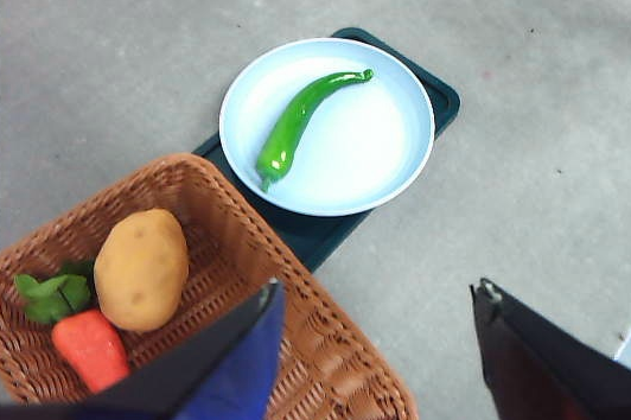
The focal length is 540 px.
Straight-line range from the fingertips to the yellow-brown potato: 31 centimeters.
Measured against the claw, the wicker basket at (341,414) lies left.
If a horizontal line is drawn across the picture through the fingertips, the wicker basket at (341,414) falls below it.
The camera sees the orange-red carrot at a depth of 37 centimeters.
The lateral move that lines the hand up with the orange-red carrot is 20 centimeters to the left.
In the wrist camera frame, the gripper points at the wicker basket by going down.
